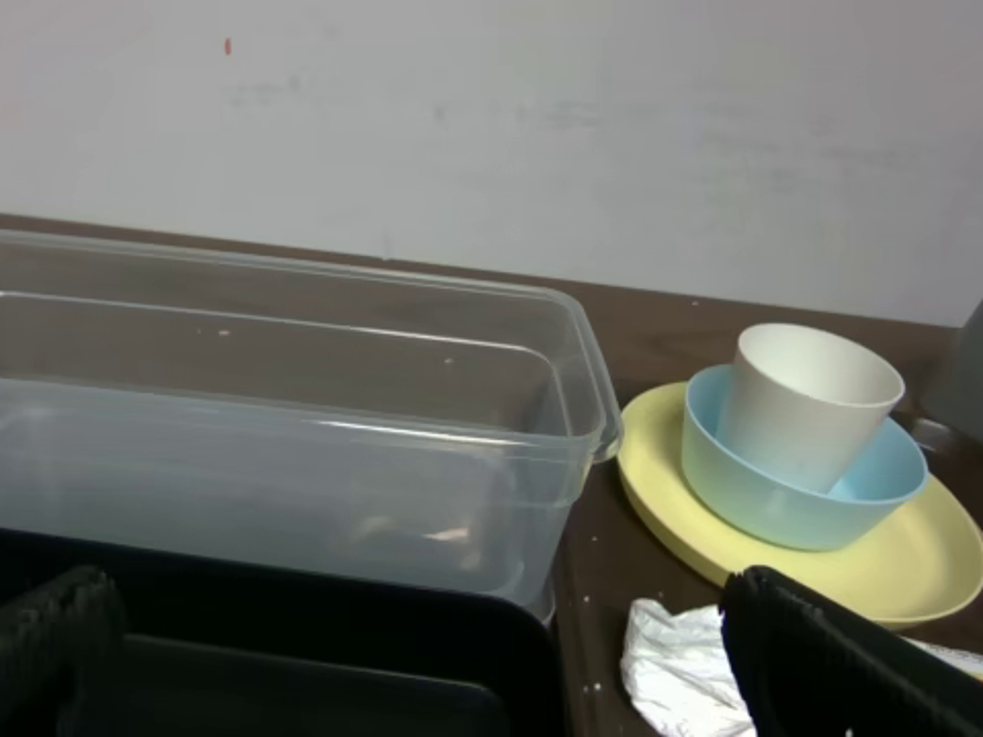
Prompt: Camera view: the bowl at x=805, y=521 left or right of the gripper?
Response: right

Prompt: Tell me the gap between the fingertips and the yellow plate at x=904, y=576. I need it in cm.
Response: ~33.4 centimeters

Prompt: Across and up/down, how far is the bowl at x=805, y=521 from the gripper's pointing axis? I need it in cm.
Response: right by 18.6 centimeters; down by 13.4 centimeters

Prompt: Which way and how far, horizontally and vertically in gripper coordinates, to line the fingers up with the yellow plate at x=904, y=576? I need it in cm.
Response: right by 23.6 centimeters; down by 16.0 centimeters

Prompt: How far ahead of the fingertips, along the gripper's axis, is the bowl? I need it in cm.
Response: ~18.4 centimeters

